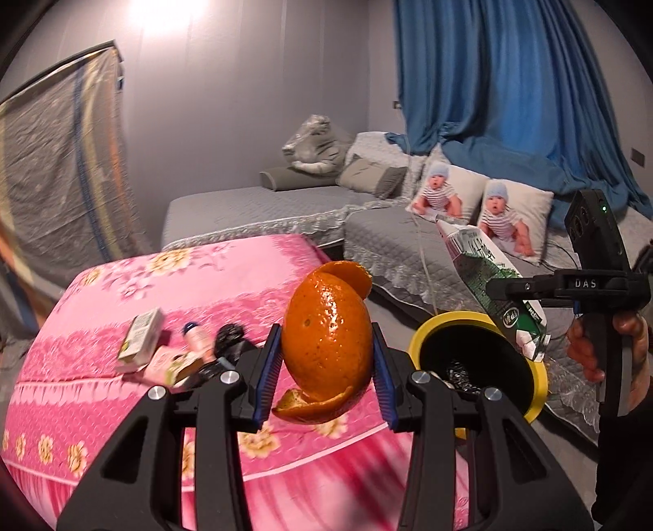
distance from camera to the point at (467, 335) (centimetres)? Roughly is fine. Answer: Around 44cm.
ok so the point at (478, 346) and the point at (365, 349), which one is further away from the camera in this shot Answer: The point at (478, 346) is the more distant one.
Give the depth of the point at (285, 186) relative to the camera. Use centimetres. Roughly is fine. Answer: I'd say 181cm.
Which is nearest the camera out of the point at (527, 203) and the point at (202, 189)? Answer: Should be the point at (527, 203).
Need depth of the point at (244, 140) from the camera. Use centimetres. Roughly is fine. Answer: I'd say 175cm.
What's the spatial distance between the point at (202, 189) and the point at (478, 346) (centimetres)? Roughly is fine. Answer: It comes to 200cm.
